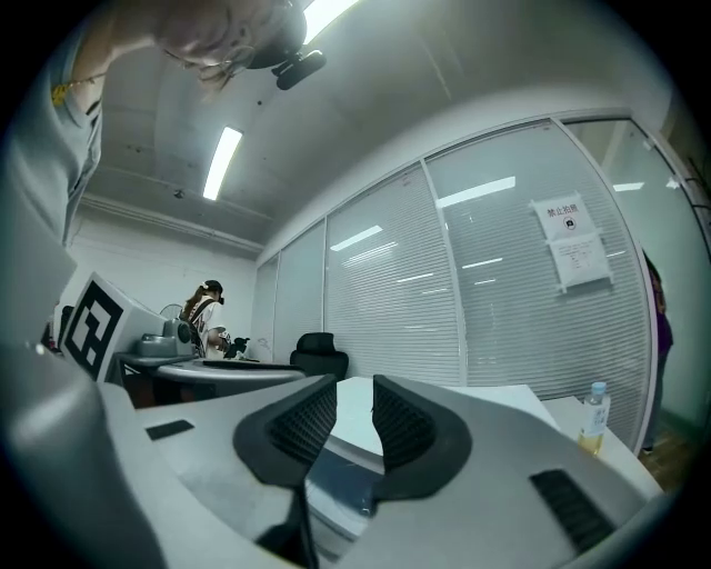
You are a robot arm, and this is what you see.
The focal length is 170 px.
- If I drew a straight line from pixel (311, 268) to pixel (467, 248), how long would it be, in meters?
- 1.38 m
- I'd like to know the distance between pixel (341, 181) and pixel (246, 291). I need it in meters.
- 2.55 m
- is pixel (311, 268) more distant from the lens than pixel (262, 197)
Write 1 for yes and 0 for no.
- 0
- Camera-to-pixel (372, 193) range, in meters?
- 1.30 m
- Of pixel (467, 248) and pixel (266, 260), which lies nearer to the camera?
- pixel (467, 248)
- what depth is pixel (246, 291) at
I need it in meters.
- 2.83 m
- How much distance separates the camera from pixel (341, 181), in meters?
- 1.61 m
